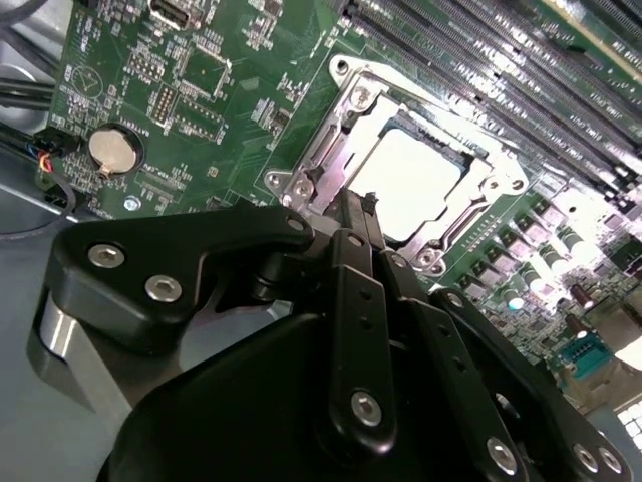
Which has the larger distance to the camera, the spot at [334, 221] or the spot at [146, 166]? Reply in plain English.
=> The spot at [146, 166] is deeper.
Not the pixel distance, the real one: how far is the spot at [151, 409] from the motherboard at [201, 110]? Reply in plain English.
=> Just about 135 millimetres.
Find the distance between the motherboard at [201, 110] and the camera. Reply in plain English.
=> 165 millimetres from the camera.
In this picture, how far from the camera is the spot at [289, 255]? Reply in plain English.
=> It's roughly 107 millimetres from the lens.
